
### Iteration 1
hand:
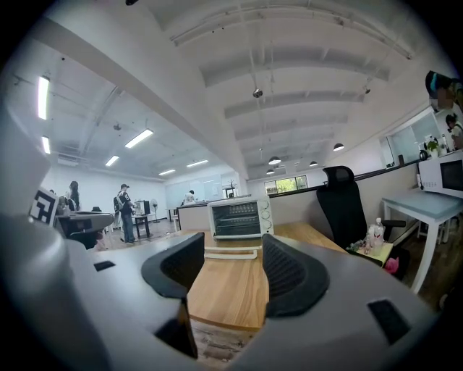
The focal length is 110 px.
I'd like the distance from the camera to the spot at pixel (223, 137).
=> The spot at pixel (223, 137) is at a depth of 9.6 ft.
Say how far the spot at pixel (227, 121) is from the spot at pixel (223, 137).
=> The distance of the spot at pixel (227, 121) from the spot at pixel (223, 137) is about 3.3 ft.

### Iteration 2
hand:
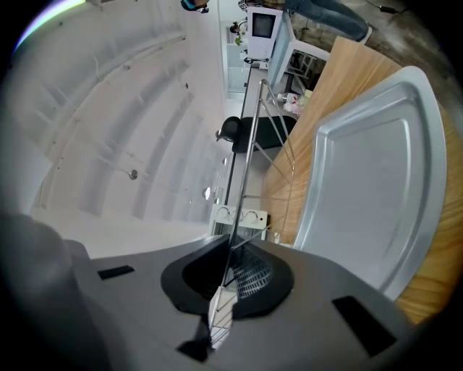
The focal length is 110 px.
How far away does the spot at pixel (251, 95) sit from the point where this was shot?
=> Seen from the camera, the spot at pixel (251, 95) lies at a depth of 3.7 ft.
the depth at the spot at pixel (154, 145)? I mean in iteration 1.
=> As far as I can tell, the spot at pixel (154, 145) is 13.0 ft from the camera.
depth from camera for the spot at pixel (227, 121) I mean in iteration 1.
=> The distance between the lens and the spot at pixel (227, 121) is 11.4 ft.
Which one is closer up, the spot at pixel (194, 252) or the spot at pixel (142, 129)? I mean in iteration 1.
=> Comparing the spot at pixel (194, 252) with the spot at pixel (142, 129), the nearer to the camera is the spot at pixel (194, 252).
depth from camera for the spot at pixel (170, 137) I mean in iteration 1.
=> The range from the camera to the spot at pixel (170, 137) is 12.2 ft.
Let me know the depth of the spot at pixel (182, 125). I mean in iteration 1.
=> The spot at pixel (182, 125) sits 4.6 ft from the camera.
